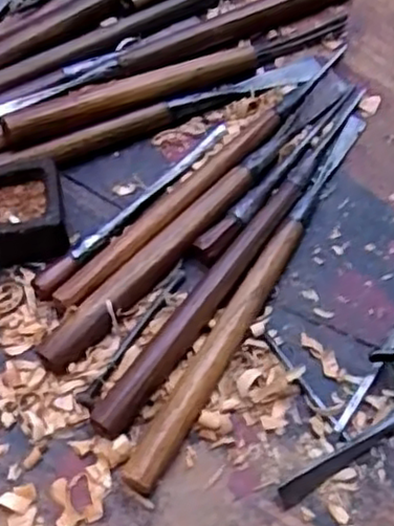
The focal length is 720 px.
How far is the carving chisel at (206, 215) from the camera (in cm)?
39.9
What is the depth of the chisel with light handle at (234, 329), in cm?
37.8
